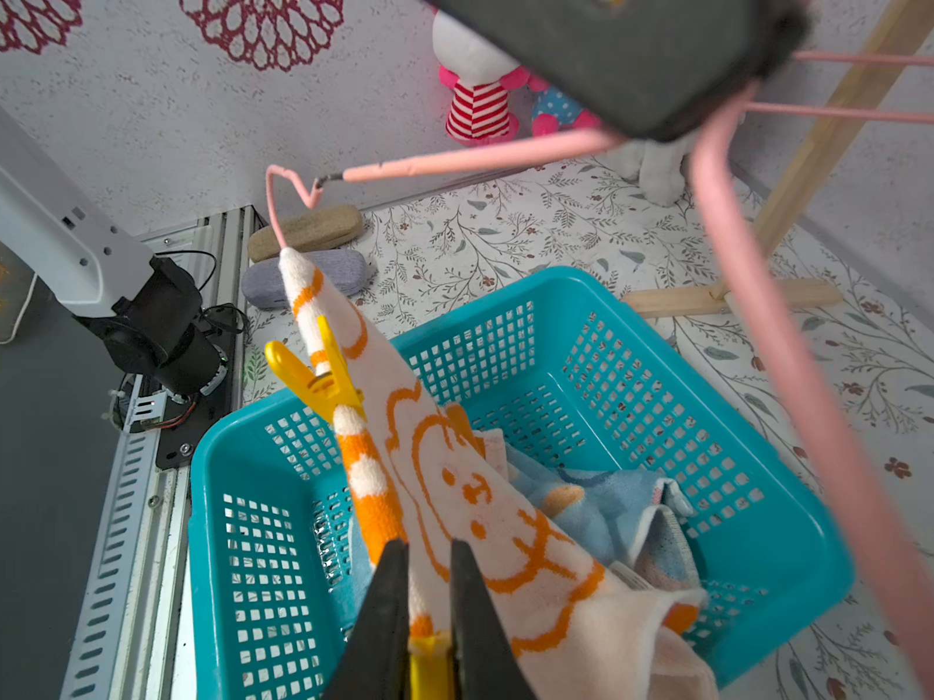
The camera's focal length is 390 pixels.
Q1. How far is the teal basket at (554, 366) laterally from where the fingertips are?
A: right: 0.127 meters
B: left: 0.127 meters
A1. A

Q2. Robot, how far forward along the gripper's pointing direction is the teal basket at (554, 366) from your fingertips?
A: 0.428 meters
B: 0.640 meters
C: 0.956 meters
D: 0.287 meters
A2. D

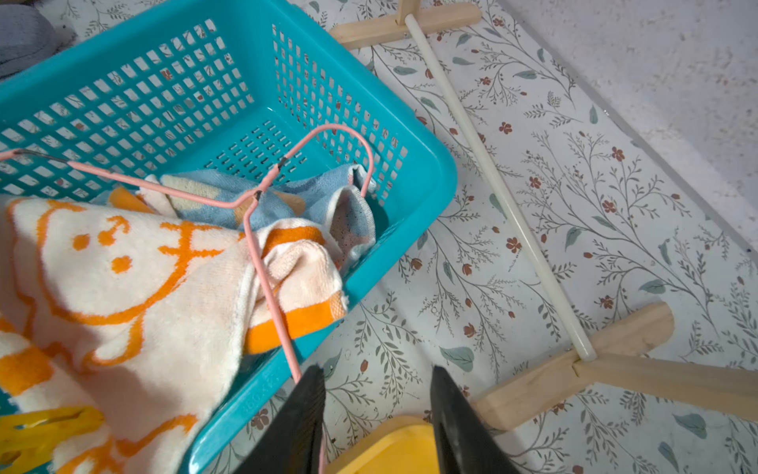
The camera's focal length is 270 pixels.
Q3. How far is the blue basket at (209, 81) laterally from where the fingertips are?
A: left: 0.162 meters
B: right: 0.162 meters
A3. A

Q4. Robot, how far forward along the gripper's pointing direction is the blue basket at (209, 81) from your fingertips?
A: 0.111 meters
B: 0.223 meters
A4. B

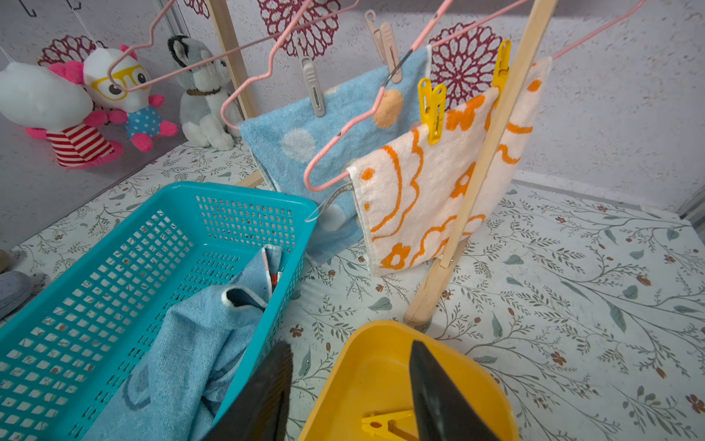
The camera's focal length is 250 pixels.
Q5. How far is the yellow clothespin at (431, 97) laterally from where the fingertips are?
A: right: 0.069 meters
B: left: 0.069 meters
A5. A

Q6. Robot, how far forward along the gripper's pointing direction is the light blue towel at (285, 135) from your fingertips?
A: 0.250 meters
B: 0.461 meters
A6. A

